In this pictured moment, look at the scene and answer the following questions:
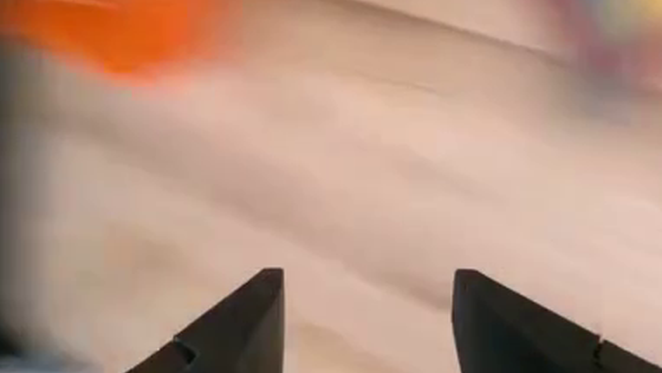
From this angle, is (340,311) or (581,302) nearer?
(581,302)

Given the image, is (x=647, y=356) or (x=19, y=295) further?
(x=19, y=295)

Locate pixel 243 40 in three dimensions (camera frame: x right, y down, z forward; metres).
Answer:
(-0.051, -0.085, 0.329)

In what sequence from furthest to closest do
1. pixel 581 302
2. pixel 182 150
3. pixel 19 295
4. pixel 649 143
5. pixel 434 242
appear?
pixel 19 295
pixel 182 150
pixel 434 242
pixel 581 302
pixel 649 143

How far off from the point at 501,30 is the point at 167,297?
291mm

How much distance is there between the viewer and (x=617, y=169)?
248 mm

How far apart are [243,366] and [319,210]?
0.850ft

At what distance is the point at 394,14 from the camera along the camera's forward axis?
11.13 inches

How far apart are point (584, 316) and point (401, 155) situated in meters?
0.119

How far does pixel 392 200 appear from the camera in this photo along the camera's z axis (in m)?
0.305

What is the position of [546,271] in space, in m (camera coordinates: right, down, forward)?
(0.104, 0.041, 0.273)

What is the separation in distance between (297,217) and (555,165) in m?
0.148

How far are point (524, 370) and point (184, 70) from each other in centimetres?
31.8

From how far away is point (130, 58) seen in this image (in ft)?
1.076

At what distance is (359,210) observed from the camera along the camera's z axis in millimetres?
316

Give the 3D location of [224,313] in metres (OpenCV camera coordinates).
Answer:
(-0.016, 0.019, 0.083)

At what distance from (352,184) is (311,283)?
71 millimetres

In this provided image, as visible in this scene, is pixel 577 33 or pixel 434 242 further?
pixel 434 242

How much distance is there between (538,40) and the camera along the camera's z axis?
25.4cm

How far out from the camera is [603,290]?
0.261 metres

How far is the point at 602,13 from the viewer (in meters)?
0.235

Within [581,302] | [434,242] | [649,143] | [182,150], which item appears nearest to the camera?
[649,143]

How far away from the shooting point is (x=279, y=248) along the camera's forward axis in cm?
34.8
